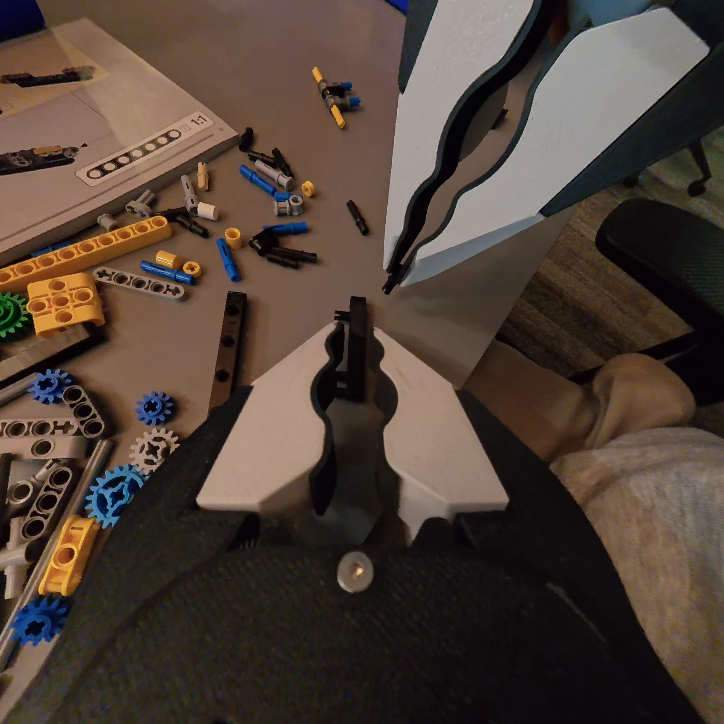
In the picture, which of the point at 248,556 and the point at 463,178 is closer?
the point at 248,556

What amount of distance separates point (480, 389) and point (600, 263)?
1.456 meters

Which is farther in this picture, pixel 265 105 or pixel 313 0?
pixel 313 0

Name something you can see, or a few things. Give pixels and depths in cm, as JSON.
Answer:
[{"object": "tabletop", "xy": [431, 322], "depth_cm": 17.3}, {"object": "short black liftarm", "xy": [356, 350], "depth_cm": 15.3}]

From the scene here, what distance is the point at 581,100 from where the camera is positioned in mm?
78

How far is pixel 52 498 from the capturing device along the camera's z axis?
0.365 ft

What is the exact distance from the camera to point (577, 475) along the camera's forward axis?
0.478ft

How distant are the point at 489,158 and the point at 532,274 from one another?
0.332ft

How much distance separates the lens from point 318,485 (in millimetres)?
71

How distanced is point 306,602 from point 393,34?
1.256ft

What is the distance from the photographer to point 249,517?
6.2cm

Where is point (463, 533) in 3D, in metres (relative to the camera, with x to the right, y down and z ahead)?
(0.020, 0.034, 0.062)

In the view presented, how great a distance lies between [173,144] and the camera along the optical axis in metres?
0.173

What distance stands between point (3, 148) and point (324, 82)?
0.187m

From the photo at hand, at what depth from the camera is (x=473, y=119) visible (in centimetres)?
11.4

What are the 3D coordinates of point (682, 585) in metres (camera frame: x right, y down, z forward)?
(0.107, 0.074, 0.104)

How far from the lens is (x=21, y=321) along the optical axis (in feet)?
0.419

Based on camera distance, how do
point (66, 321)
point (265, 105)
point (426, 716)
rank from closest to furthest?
1. point (426, 716)
2. point (66, 321)
3. point (265, 105)
